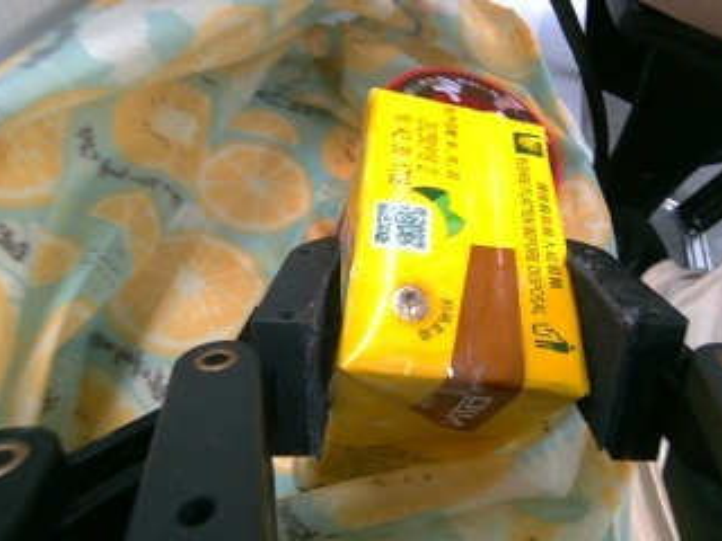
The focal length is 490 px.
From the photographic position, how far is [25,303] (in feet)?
0.404

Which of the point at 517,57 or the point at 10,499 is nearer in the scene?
the point at 10,499

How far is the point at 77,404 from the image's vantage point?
0.155 meters

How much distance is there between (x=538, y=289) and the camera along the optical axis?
8.8 cm

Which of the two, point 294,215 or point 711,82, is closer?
point 294,215

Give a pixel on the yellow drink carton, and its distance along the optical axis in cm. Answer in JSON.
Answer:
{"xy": [454, 260], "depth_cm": 8.8}

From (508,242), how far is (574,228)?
84mm

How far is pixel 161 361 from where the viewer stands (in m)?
0.167

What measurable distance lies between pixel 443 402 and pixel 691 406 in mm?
37

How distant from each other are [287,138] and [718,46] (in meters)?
0.278

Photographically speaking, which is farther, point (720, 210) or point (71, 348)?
point (720, 210)

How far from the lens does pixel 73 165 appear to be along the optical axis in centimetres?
14.8

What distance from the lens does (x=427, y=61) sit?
0.708 feet

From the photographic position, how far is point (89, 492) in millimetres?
65

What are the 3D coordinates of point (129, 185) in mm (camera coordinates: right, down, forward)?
(-73, -27, 161)

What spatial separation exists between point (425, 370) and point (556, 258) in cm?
3.7

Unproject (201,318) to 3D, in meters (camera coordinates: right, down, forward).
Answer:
(-0.056, 0.017, 0.178)

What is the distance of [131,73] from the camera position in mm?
128
